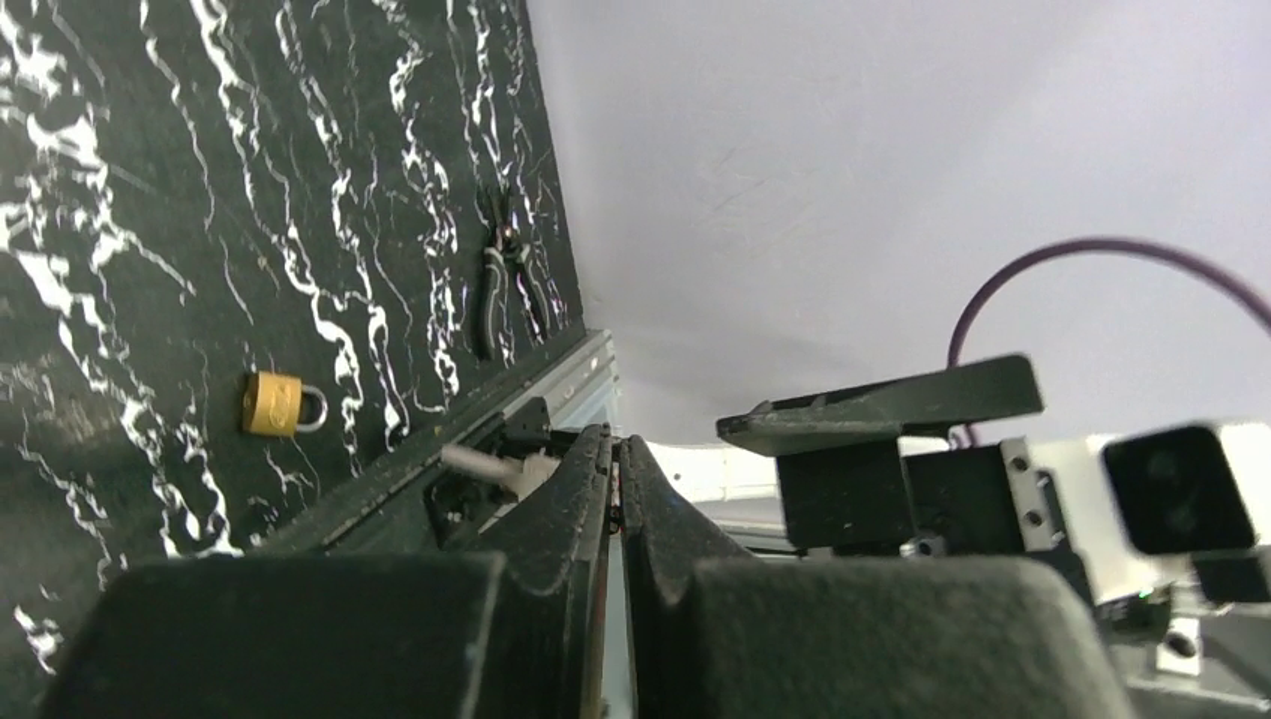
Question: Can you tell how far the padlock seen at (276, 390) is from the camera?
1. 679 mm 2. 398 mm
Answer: 2

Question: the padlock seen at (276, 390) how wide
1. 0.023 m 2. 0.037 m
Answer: 2

